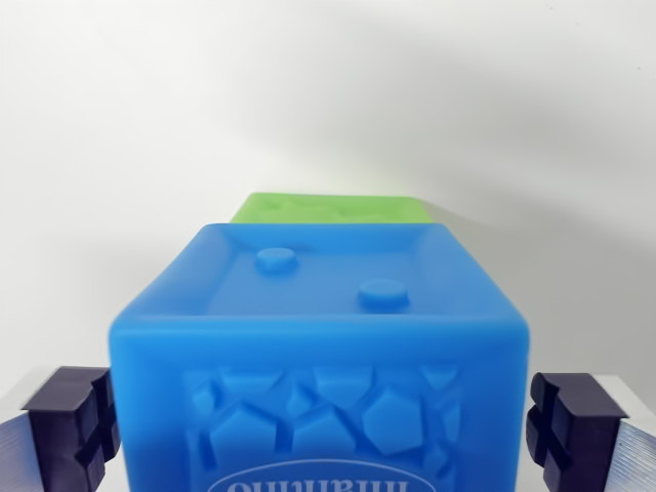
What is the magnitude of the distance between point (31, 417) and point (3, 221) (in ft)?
0.340

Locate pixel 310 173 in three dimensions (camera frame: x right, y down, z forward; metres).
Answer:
(-0.008, -0.024, 0.165)

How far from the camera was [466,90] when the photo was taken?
157 mm

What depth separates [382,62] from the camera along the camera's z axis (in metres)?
0.155

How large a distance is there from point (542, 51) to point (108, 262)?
152mm

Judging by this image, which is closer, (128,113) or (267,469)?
(267,469)

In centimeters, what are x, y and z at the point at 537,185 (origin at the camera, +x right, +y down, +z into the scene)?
(6.4, -2.0, 16.5)

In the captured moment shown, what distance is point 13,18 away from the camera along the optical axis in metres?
0.153

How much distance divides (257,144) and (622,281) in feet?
0.419

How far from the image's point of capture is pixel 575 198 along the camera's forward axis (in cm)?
16.6

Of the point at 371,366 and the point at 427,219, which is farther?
the point at 427,219

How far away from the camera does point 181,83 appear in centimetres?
15.8

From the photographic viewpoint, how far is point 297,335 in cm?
6.5

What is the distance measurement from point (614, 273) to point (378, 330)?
0.452 feet

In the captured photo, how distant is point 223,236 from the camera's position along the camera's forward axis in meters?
0.106

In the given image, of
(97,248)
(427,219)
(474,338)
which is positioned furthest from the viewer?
(97,248)

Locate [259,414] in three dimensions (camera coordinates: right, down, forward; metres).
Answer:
(-0.010, 0.022, 0.068)

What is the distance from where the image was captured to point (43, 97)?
15.9 centimetres

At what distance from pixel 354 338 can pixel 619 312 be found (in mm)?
146

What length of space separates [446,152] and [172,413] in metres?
0.121

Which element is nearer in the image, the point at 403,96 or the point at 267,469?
the point at 267,469

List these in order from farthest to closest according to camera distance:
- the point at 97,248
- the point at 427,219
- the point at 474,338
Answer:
1. the point at 97,248
2. the point at 427,219
3. the point at 474,338

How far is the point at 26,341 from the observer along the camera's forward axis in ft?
0.598
